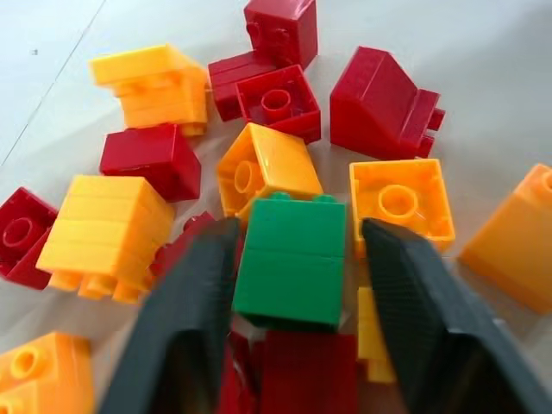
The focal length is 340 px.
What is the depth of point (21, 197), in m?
0.138
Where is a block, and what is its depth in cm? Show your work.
Pixel: (292, 261)
Edges: (286, 320), (296, 200)
Apparent size = sqrt((296 - 286)**2 + (320 - 200)**2) = 120 px
Real size ~ 3.6 cm
Depth = focal length * real size / apparent size = 340 * 3.6 / 120 = 10.2 cm
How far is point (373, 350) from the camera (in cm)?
8.8
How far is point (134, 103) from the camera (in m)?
0.148
